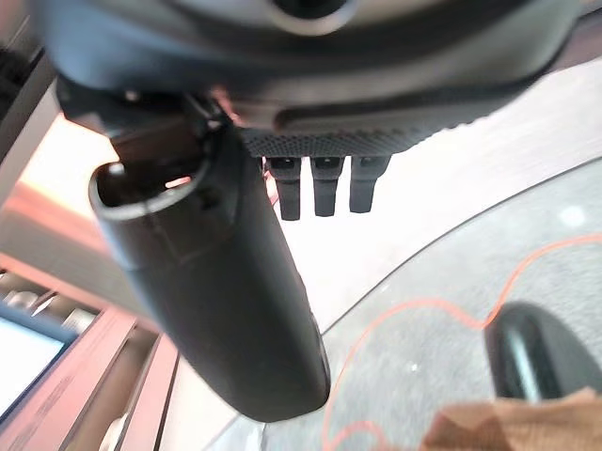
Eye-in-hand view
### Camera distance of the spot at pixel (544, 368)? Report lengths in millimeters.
156

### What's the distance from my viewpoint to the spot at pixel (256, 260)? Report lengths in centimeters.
6.3

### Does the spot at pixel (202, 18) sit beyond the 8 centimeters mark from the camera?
no

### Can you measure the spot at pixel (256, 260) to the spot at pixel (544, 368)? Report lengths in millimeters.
185

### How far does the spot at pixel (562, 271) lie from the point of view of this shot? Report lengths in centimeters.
17.2

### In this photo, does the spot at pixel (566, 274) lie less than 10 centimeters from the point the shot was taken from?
no

